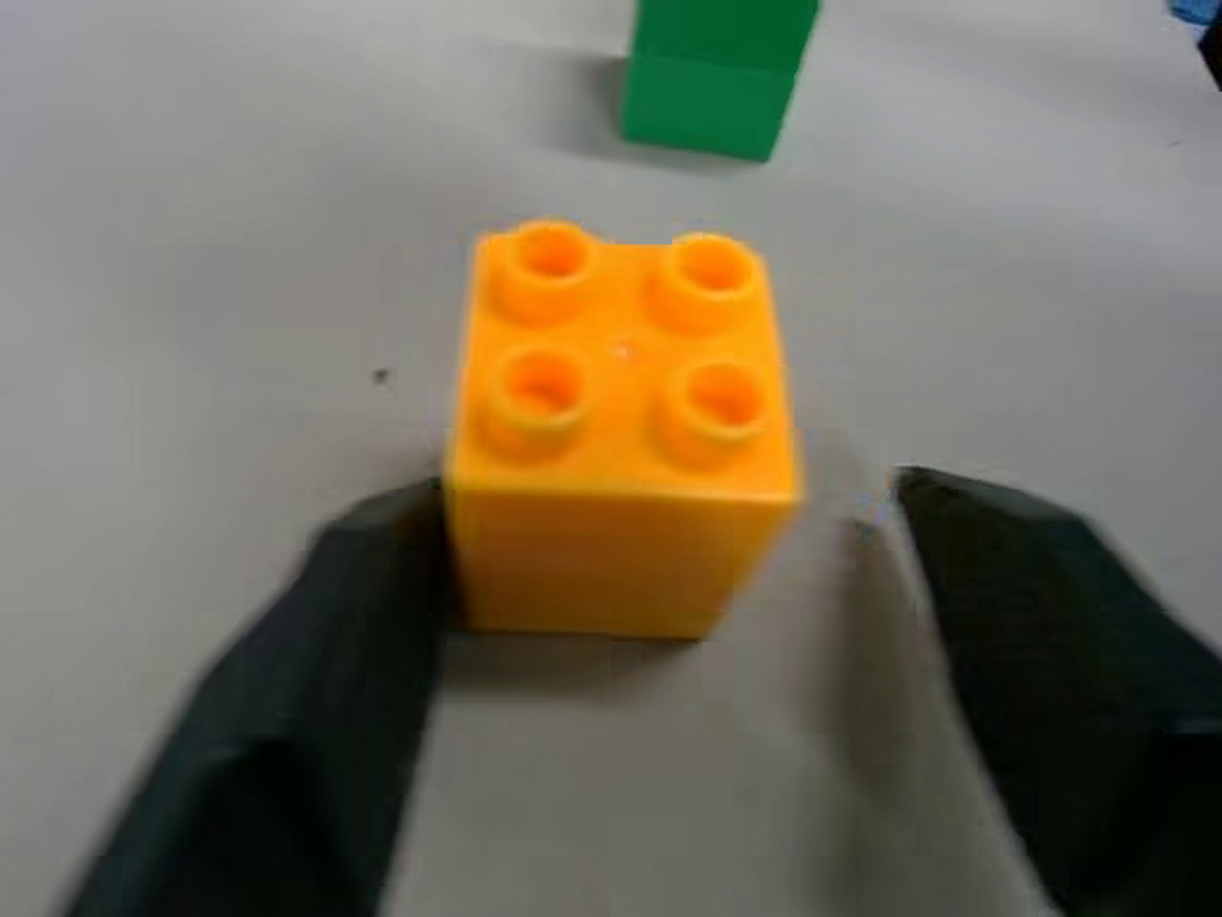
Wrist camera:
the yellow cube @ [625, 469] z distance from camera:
0.07 m.
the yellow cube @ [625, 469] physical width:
0.03 m.
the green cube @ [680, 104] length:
0.03 m.
